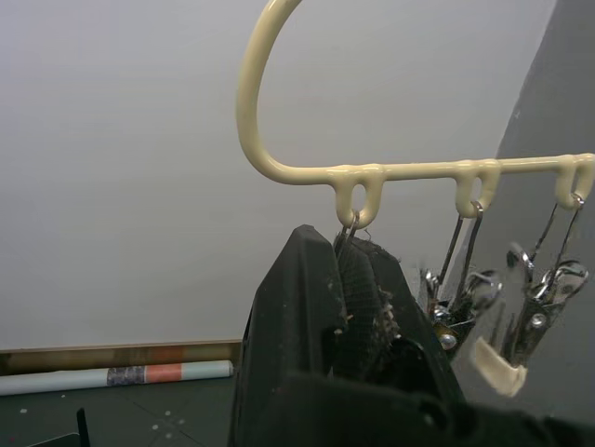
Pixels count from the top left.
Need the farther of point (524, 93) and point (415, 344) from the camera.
point (524, 93)
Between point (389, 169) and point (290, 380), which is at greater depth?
point (389, 169)
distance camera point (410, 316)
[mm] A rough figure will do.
69
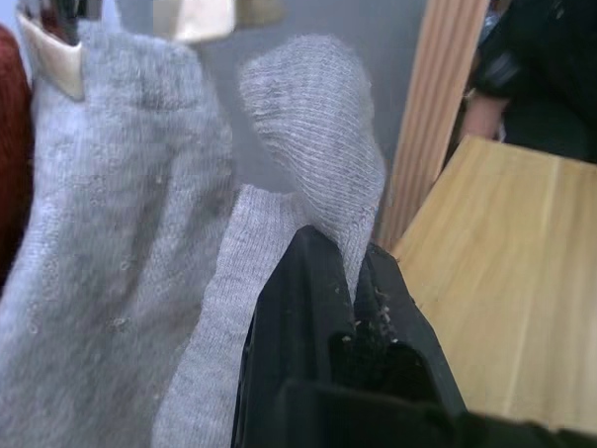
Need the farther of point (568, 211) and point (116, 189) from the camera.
point (568, 211)
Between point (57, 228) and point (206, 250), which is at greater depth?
point (206, 250)
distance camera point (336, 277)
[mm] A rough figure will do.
67
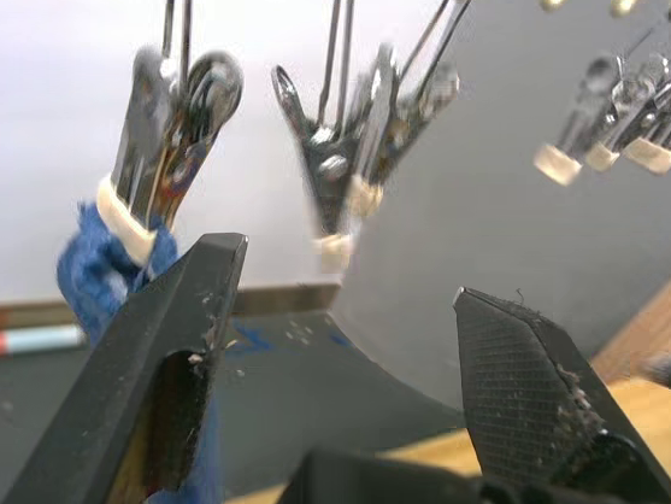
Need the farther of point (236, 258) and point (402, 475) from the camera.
point (236, 258)
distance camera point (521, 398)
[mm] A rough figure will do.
76
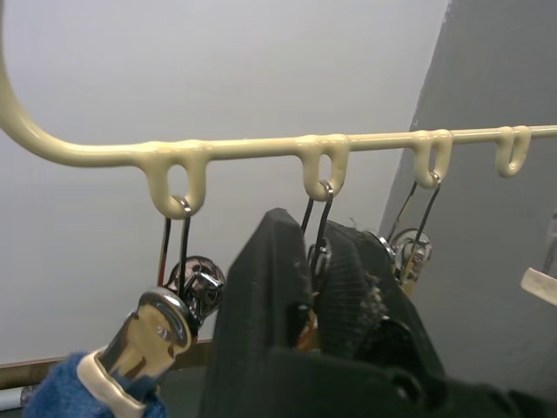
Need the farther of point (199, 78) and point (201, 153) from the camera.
point (199, 78)
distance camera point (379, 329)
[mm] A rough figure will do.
67
